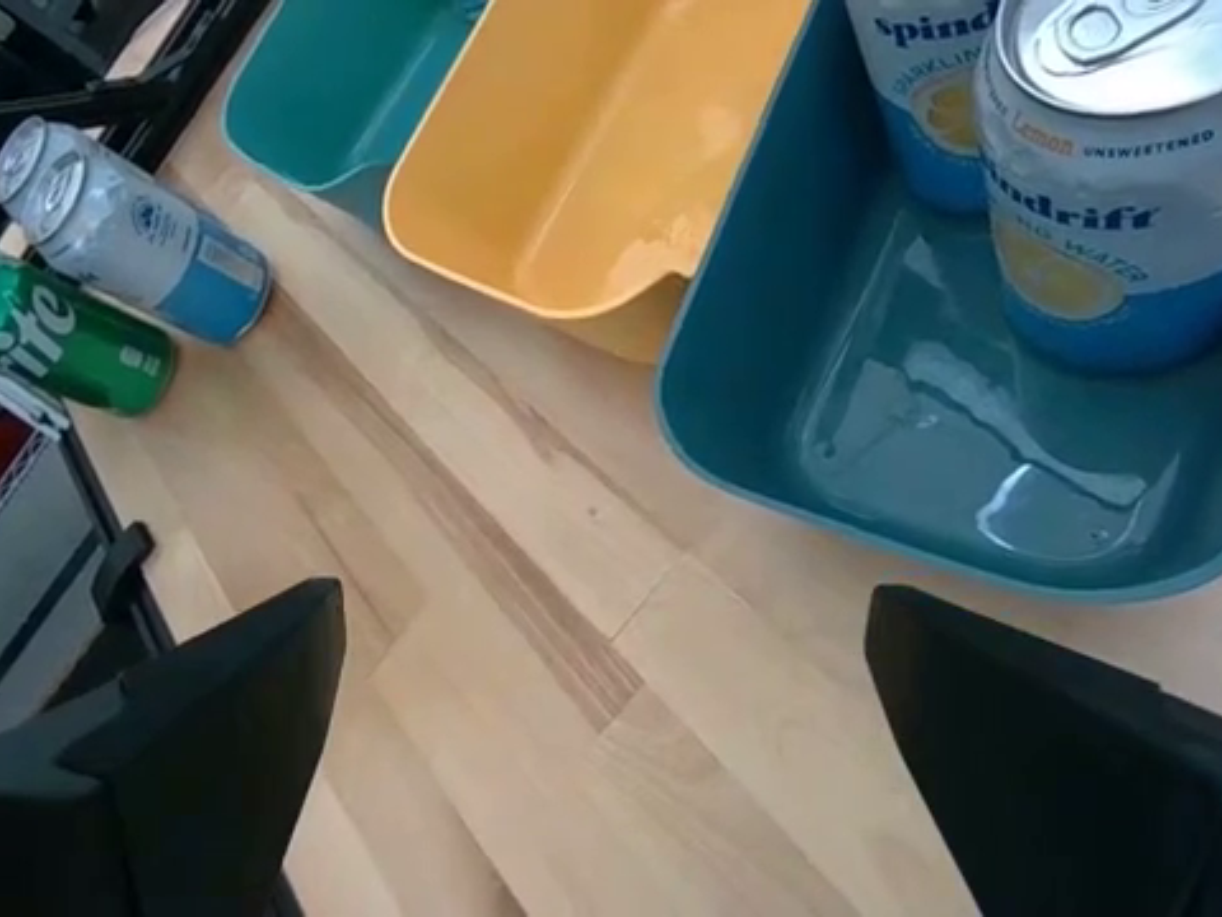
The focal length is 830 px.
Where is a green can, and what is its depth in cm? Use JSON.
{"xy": [14, 319], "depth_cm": 44.8}
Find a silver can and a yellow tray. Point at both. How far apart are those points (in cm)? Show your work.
Silver can: at (115, 230), depth ≈ 41.8 cm
Yellow tray: at (563, 177), depth ≈ 38.9 cm
Difference across the image ≈ 22.8 cm
Depth difference = 41.8 − 38.9 = 2.9 cm
Total distance = √(difference across the image² + depth difference²) = √(22.8² + 2.9²) = 23.0 cm
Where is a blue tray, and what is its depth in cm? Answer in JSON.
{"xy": [859, 398], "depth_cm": 28.7}
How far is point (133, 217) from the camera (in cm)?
42.3
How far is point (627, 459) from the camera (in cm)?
33.4
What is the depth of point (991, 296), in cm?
27.3
